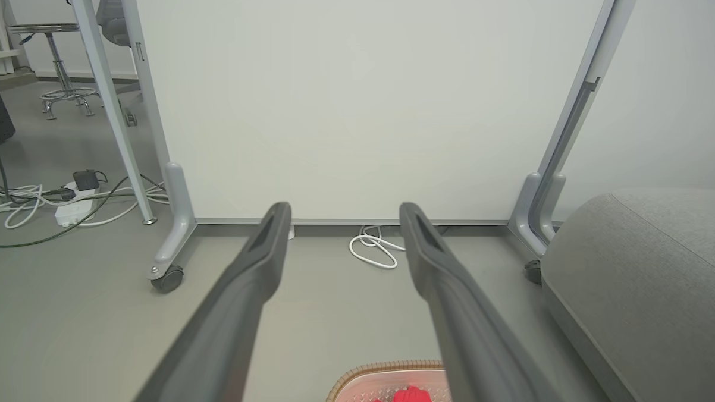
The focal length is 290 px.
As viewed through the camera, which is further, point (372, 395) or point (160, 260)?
point (160, 260)

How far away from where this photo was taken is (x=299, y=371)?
21.44 inches

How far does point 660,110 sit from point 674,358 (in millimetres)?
687

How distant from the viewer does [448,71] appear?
2.085 ft

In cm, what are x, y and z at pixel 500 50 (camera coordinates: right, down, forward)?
(31.5, -33.2, 62.0)

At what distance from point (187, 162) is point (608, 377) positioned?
3.099 ft

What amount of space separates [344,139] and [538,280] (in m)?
0.629

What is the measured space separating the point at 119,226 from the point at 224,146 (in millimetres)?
478

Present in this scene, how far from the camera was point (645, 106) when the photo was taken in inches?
28.14

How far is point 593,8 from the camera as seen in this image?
0.588m

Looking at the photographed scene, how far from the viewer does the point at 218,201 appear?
76.2cm

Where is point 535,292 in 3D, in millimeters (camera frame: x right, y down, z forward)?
(456, 236, 747)

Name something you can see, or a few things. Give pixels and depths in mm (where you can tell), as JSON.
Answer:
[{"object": "stool", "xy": [59, 63]}, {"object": "basket", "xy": [361, 371], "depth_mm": 397}]

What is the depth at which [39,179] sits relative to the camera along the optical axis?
41.45 inches

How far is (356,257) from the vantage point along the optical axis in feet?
2.665

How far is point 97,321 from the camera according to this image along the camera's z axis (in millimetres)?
586

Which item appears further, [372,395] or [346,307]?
[346,307]

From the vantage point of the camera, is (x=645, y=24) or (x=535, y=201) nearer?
(x=645, y=24)
